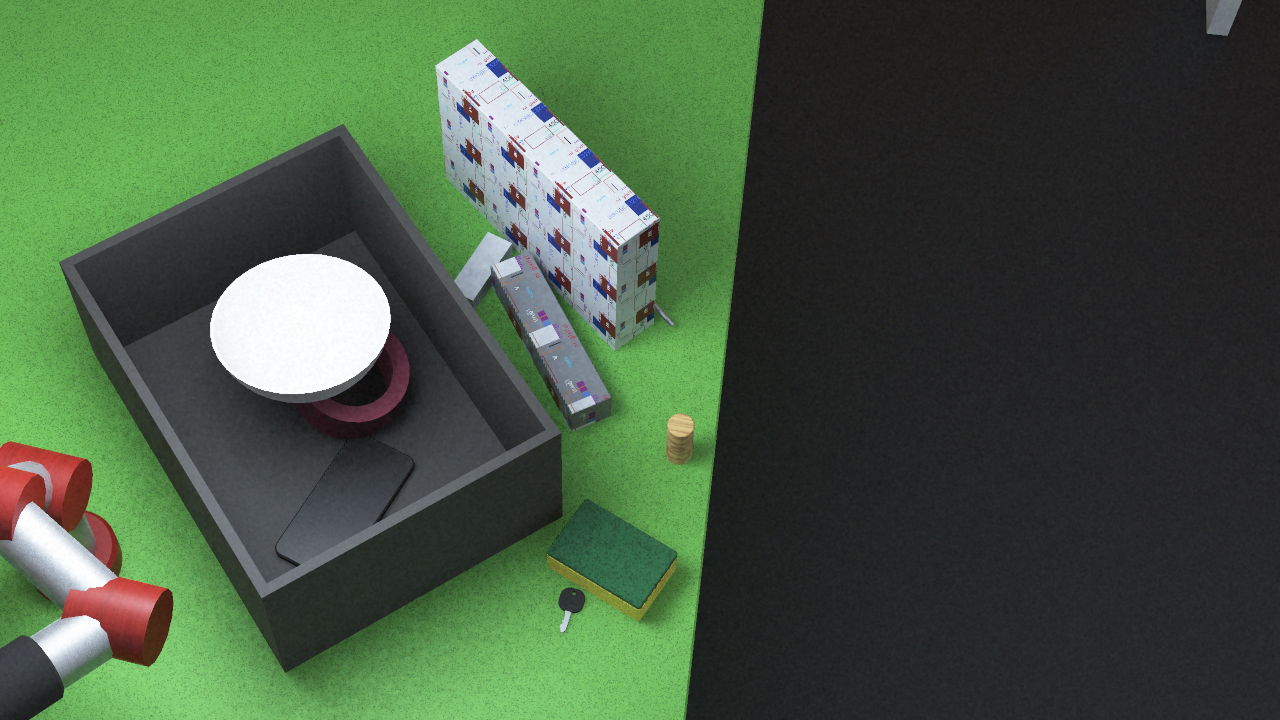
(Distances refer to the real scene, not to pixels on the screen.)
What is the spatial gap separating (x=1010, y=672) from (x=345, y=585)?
106.2cm

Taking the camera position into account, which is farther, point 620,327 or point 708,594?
point 708,594

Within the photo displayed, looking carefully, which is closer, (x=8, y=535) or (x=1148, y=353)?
(x=8, y=535)

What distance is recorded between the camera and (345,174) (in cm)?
214.0

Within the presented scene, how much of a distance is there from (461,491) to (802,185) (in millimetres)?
1248

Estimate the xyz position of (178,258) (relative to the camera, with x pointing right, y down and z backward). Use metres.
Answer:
(-0.446, -0.098, -2.089)

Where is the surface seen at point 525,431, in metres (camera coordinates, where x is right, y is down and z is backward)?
(-0.106, 0.066, -1.997)

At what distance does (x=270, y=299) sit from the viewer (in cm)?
206.3

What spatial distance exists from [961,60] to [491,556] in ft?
4.604

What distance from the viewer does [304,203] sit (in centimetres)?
213.8

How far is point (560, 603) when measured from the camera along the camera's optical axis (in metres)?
2.025

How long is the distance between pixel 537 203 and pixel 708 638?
79.3cm

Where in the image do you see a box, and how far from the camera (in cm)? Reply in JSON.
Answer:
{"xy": [551, 341], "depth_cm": 212.6}

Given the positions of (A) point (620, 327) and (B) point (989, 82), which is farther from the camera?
(B) point (989, 82)

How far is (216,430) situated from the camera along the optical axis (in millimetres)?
2108

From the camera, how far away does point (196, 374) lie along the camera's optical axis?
84.18 inches

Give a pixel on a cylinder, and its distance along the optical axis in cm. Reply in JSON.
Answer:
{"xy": [679, 438], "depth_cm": 205.6}

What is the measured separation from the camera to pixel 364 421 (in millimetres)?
2054

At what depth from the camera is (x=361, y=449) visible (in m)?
2.092
